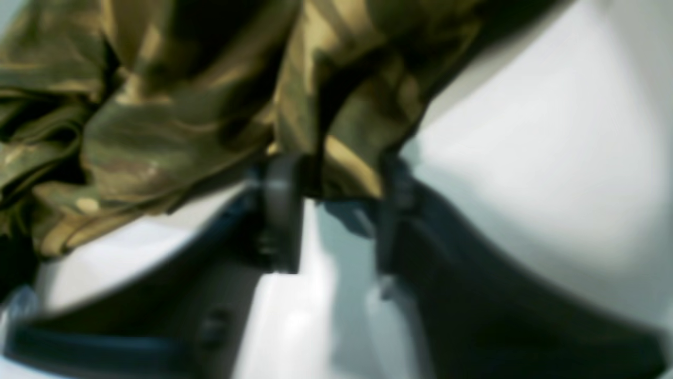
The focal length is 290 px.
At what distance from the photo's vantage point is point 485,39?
0.349 feet

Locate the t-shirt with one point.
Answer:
(157, 120)
